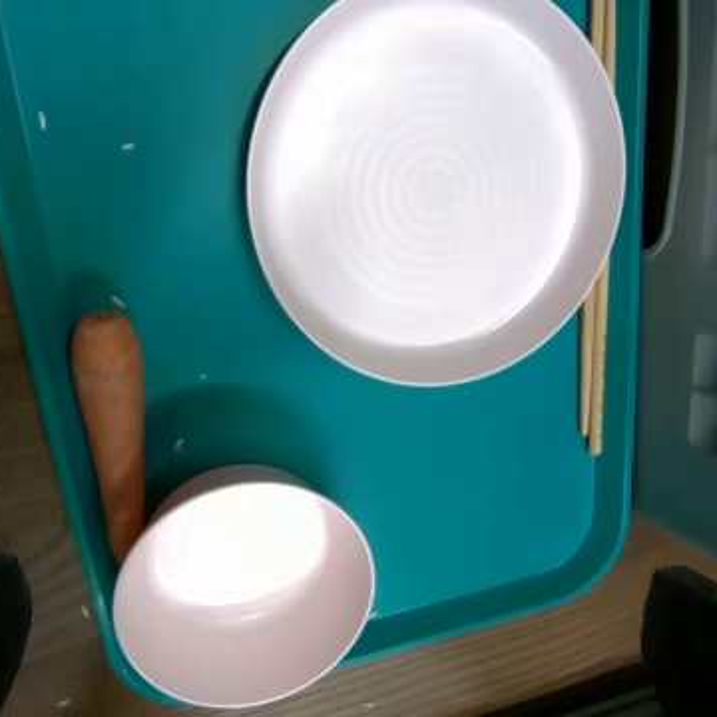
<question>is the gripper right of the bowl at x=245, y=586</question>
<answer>yes</answer>
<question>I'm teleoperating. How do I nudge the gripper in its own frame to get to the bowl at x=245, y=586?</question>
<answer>left: 4.7 cm, down: 18.2 cm and forward: 18.0 cm</answer>
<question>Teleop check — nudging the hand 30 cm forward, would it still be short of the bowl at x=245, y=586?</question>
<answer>no</answer>
